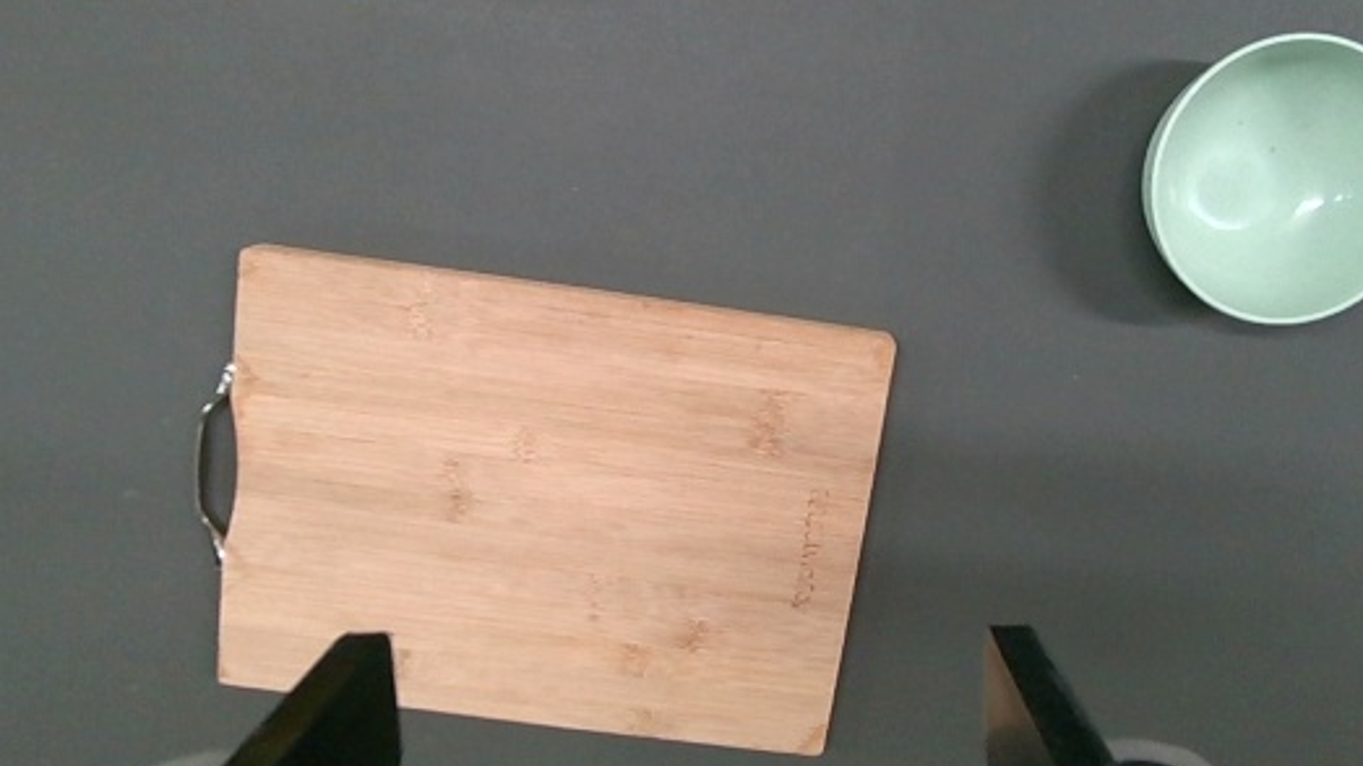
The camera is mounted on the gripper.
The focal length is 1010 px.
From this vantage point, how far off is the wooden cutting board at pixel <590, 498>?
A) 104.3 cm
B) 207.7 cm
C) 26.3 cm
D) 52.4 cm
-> D
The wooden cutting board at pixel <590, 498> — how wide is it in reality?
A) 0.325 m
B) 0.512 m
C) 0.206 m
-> A
